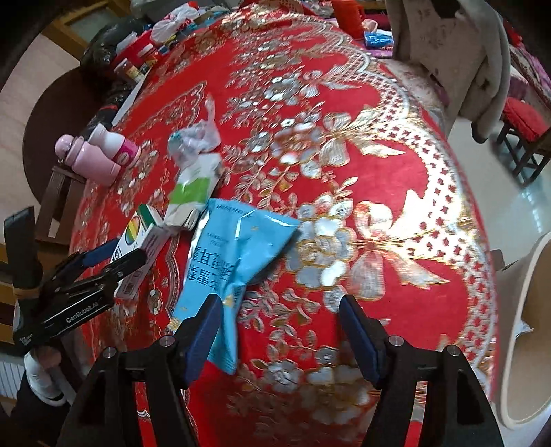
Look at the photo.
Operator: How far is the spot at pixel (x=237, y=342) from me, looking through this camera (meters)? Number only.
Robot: 0.149
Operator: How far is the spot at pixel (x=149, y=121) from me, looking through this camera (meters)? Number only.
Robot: 0.354
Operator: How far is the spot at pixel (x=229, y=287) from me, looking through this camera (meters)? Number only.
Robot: 0.146
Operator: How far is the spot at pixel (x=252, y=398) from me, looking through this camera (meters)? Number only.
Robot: 0.132
